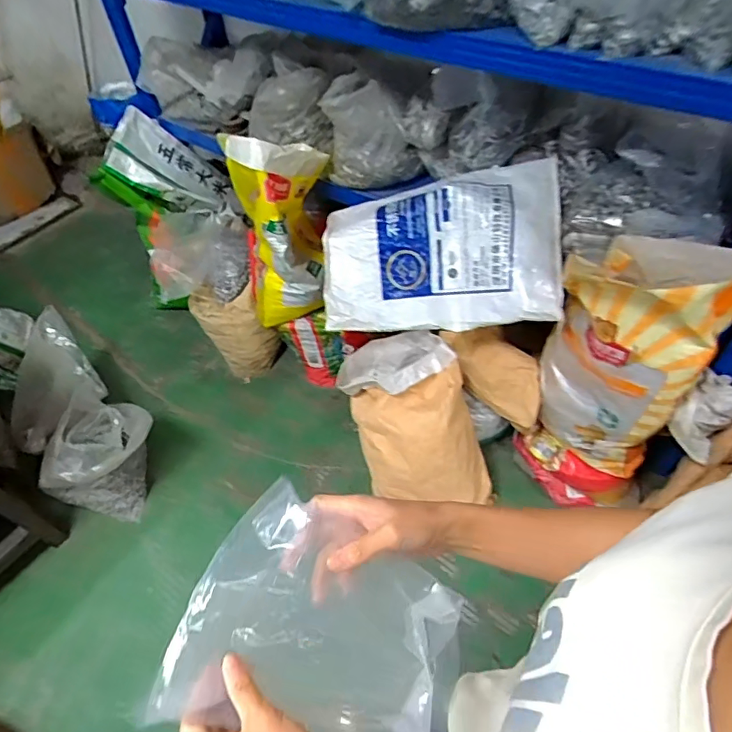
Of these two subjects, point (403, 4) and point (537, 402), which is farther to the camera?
point (537, 402)

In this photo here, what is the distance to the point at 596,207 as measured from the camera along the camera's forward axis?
1.141 metres

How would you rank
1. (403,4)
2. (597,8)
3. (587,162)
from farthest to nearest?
(587,162), (403,4), (597,8)

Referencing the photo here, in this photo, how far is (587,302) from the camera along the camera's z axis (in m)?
1.093

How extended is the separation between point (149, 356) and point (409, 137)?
1199 millimetres

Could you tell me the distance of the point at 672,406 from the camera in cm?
108.6

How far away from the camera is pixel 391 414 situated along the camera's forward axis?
4.053ft

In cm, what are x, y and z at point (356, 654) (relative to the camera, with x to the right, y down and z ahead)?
(-0.8, 23.7, 41.3)

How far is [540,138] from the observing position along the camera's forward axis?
126.5cm

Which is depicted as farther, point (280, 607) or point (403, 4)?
point (403, 4)

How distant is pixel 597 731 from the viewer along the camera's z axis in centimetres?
21.8

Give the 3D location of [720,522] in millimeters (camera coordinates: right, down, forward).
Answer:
(180, 79, 255)

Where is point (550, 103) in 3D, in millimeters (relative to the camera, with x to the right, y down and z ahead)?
(433, -616, 1177)

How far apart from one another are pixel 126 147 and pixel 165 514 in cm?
123.8

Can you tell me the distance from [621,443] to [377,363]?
63.9cm

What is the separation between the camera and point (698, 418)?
1093 mm

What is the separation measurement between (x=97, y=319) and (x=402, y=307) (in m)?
1.392

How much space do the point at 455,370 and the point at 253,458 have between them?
75.7 centimetres

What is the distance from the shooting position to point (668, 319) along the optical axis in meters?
0.961

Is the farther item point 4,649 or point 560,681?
point 4,649

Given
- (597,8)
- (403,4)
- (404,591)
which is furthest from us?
(403,4)

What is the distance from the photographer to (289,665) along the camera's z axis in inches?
15.68

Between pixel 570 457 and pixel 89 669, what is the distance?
1.335m
